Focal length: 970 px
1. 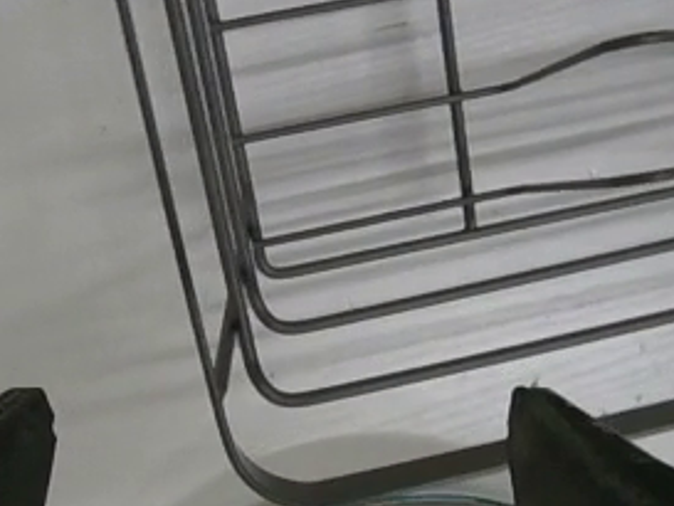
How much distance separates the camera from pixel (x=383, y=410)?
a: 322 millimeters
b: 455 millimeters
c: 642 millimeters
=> a
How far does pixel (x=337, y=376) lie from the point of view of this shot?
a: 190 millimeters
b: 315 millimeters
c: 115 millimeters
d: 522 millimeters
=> b
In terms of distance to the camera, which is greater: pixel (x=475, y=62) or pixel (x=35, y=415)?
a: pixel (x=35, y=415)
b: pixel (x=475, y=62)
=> b
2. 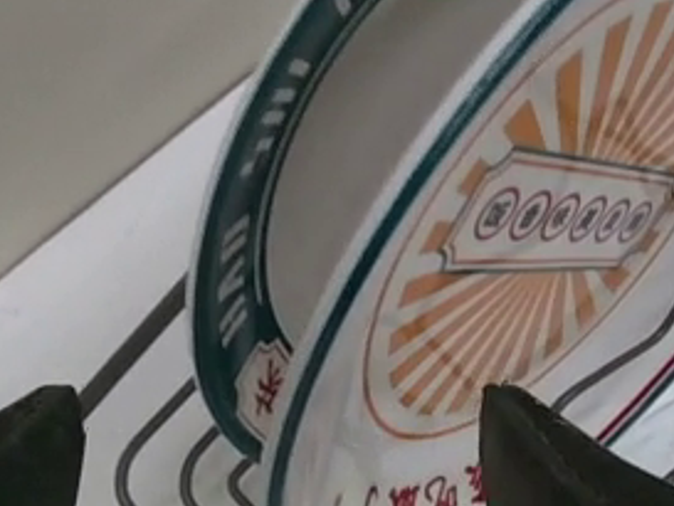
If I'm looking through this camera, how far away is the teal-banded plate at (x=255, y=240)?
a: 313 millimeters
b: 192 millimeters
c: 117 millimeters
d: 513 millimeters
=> b
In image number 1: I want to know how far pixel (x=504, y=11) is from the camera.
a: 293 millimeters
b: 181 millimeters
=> a
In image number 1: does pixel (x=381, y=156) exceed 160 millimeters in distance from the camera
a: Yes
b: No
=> a
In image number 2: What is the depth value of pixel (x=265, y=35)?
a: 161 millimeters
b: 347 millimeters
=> b
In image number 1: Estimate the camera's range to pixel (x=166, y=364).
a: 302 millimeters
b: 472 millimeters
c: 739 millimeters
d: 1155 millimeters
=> a
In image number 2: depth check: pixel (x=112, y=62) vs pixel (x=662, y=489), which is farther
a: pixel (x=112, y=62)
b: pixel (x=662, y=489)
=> a
